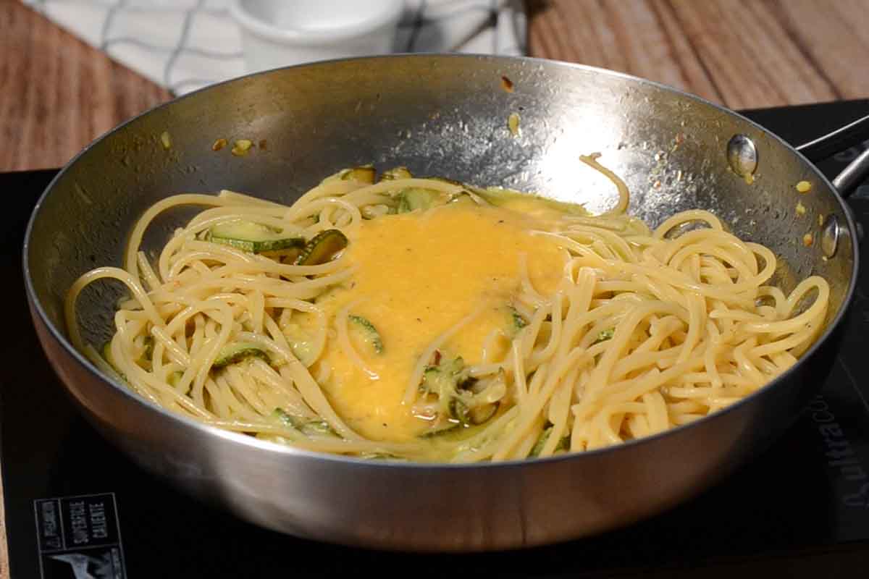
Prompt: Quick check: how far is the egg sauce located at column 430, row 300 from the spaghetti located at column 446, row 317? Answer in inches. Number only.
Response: 0.4

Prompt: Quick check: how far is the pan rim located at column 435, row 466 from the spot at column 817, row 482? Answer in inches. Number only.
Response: 6.2

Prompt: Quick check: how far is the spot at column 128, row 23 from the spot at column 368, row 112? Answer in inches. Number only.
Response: 9.2

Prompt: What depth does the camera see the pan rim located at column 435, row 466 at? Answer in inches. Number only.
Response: 20.3

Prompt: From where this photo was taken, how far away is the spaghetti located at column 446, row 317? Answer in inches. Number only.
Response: 24.6

